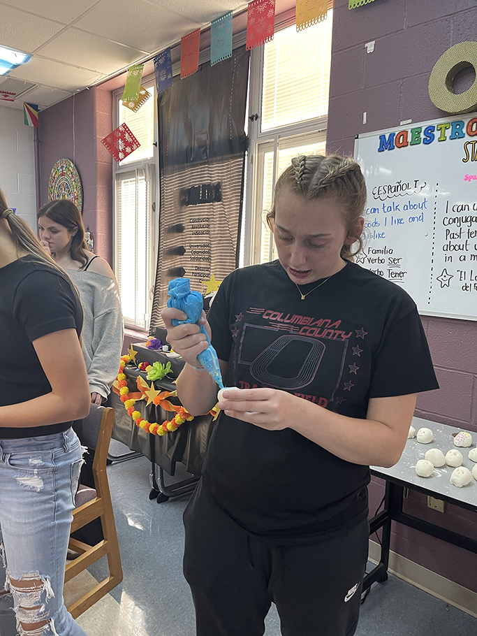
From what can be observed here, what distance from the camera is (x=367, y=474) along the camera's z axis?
96cm

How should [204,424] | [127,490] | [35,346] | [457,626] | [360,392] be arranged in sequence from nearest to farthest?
[360,392] → [35,346] → [457,626] → [204,424] → [127,490]

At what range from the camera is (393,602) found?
1.85m

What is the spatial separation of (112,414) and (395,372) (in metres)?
1.21

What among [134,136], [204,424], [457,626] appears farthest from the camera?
[134,136]

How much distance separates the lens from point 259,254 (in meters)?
3.06

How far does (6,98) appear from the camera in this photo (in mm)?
4555

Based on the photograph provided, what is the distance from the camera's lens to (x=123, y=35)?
123 inches

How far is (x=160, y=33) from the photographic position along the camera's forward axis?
10.1 ft

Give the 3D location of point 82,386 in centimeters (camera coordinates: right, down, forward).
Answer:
(-38, 17, 111)

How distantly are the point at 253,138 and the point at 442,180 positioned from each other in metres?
1.50

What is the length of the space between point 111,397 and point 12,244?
1965mm

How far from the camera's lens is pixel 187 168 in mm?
3359

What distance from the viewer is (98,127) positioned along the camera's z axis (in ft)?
13.8

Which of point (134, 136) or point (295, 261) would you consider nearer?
point (295, 261)

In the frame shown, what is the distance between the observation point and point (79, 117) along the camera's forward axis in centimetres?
441

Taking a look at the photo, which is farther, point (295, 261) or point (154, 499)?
point (154, 499)

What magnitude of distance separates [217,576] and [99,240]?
152 inches

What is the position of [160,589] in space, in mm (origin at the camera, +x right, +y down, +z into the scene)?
(-325, 1127, 1883)

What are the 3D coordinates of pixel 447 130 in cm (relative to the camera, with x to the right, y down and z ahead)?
(83, -74, 180)

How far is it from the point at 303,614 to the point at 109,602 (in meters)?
1.24

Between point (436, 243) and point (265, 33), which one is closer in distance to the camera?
point (436, 243)

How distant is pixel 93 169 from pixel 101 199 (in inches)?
11.2
